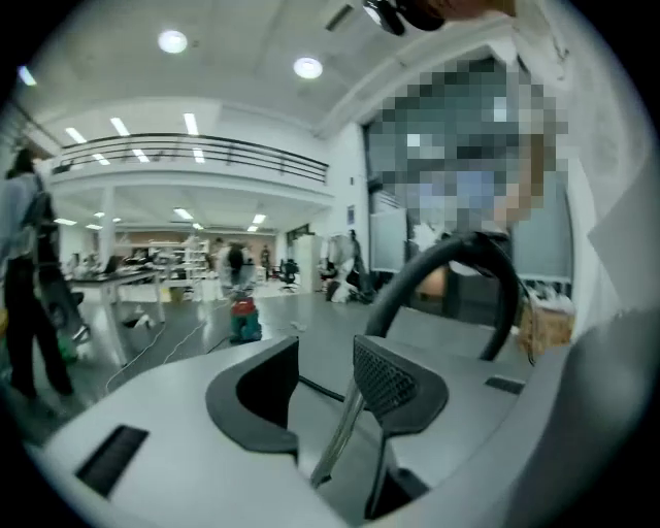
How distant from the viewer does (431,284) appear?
2.456m

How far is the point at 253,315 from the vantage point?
5.264ft

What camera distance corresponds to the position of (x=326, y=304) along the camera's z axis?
320.5 centimetres

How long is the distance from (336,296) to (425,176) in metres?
2.969

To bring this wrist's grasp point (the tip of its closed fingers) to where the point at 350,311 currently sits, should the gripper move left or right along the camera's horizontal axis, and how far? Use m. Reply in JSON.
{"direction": "right", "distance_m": 0.402}

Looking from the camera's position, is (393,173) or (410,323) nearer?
(410,323)

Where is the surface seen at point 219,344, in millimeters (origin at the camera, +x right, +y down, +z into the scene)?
(-1189, 922, 1395)

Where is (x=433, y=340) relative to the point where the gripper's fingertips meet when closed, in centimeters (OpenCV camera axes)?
(130.9, 93.9, 149.3)

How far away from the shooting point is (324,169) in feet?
14.369

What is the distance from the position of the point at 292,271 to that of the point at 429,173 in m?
4.771

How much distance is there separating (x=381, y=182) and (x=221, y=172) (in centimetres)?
351.0

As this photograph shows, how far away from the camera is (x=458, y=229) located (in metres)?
2.022

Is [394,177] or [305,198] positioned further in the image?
[305,198]

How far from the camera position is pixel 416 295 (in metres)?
2.713

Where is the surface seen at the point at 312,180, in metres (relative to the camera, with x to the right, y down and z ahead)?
(-0.419, -2.312, 4.202)

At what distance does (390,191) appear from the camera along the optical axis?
122.98 inches

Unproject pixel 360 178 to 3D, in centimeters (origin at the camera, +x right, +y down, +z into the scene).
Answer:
(79.1, -198.6, 347.4)

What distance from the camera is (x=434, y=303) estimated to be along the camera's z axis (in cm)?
238.3

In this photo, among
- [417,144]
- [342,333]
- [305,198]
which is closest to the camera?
[342,333]

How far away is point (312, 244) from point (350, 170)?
90.30 inches

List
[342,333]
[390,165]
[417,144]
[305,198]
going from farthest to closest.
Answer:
[305,198] > [390,165] > [417,144] > [342,333]

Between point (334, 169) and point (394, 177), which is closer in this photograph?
point (394, 177)

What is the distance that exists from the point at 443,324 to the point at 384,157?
368.2cm

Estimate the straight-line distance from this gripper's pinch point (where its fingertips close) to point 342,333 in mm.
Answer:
2018

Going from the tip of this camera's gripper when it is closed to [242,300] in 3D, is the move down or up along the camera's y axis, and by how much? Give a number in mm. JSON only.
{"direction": "down", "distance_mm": 415}

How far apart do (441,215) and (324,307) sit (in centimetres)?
272.3

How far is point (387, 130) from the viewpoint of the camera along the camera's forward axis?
2.998m
